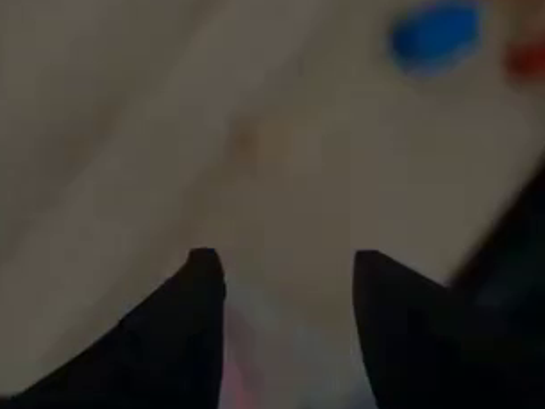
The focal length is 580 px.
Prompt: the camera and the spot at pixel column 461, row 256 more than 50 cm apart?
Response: no

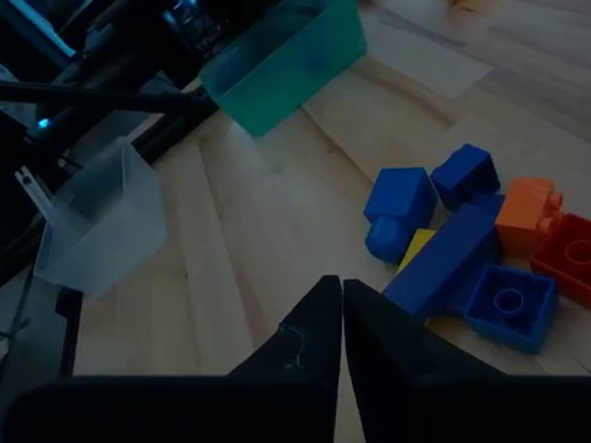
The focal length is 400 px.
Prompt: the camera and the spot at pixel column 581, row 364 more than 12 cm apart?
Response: yes

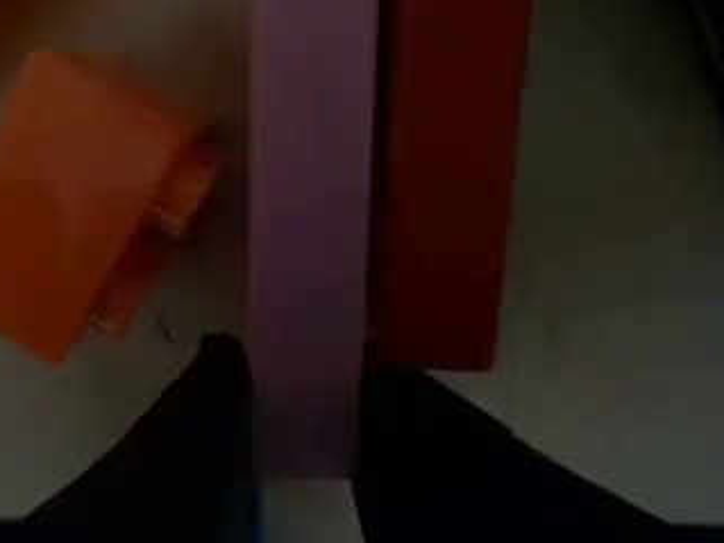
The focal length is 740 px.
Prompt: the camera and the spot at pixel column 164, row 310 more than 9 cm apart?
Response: yes

